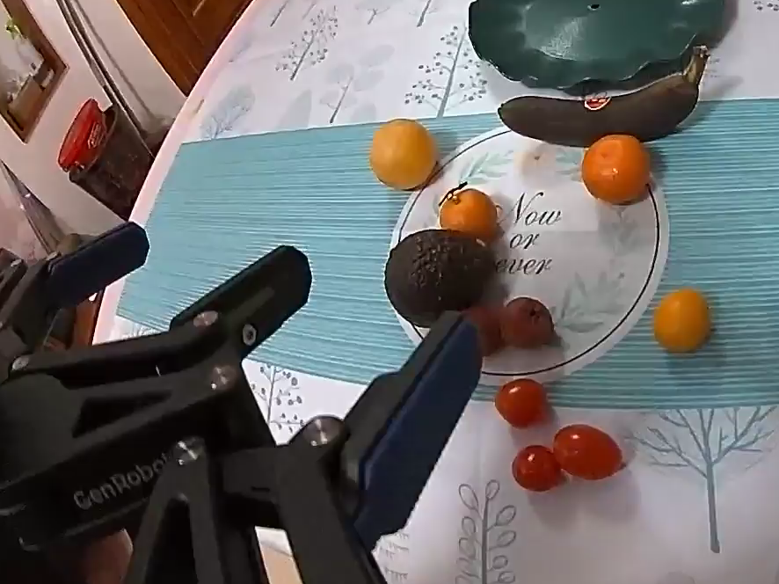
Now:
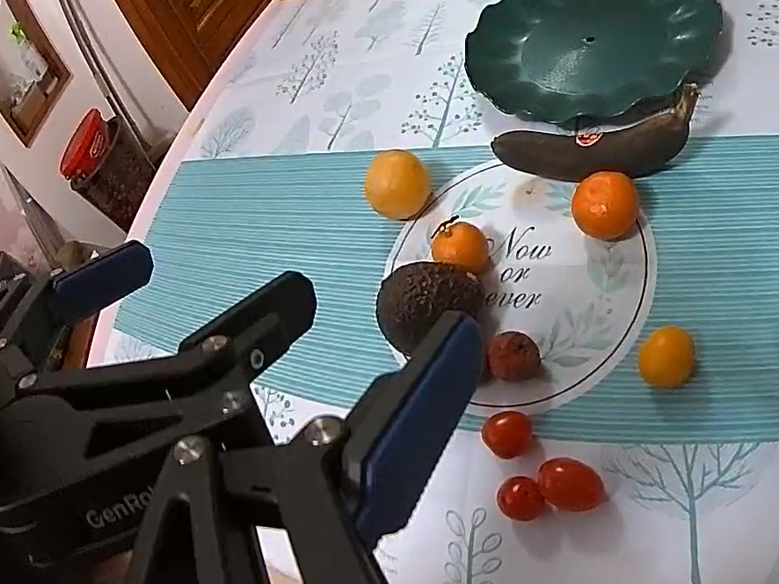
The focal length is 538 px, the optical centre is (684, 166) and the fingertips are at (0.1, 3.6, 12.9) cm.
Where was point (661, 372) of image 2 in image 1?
[675, 335]
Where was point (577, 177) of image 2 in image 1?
[586, 141]
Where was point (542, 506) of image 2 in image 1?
[557, 475]
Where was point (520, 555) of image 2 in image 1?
[536, 527]
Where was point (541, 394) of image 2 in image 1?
[554, 360]
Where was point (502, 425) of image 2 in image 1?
[515, 393]
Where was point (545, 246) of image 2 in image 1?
[554, 212]
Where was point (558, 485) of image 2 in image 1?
[574, 453]
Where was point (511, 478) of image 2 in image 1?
[525, 448]
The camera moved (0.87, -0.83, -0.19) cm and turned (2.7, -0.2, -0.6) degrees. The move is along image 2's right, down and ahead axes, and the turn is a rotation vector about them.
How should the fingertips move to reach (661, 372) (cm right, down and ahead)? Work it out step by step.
In image 1: (675, 335)
Lens distortion: too large to triangulate
Depth by eye ≈ 28.2 cm
Right of the camera ≈ -1.3 cm
Down from the camera ≈ 11.4 cm
From the fingertips = (right, down, depth) − fingertips = (-1.3, 11.4, 28.2) − (0.1, 3.6, 12.9) = (-1.4, 7.8, 15.3) cm
Between the fingers? no
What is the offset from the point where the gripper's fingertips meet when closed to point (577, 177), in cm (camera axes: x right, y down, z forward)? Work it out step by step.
In image 1: (586, 141)
Lens distortion: small
With the camera's turn undone = (586, 141) rotated by (-2.7, 0.2, 0.6) degrees = (588, 165)
Shift in y = 165 − 177 = -12 px
Pixels from centre = 165 − 166 = -1 px
Depth = (focal length × move down − pixels from centre × move ahead) ÷ shift = (538 × (-0.83) − (-1) × (-0.19)) ÷ (-12) = (-446.54 − 0.19) ÷ (-12) = -446.73 ÷ (-12) = 37.2 cm
Right of the camera = (x − centre x) × depth ÷ focal length = (577 − 684) × 37.2 ÷ 538 = -7.4 cm
Down from the camera = (y − centre y) × depth ÷ focal length = (177 − 166) × 37.2 ÷ 538 = 0.8 cm
From the fingertips = (right, down, depth) − fingertips = (-7.4, 0.8, 37.2) − (0.1, 3.6, 12.9) = (-7.5, -2.8, 24.3) cm
Between the fingers? no
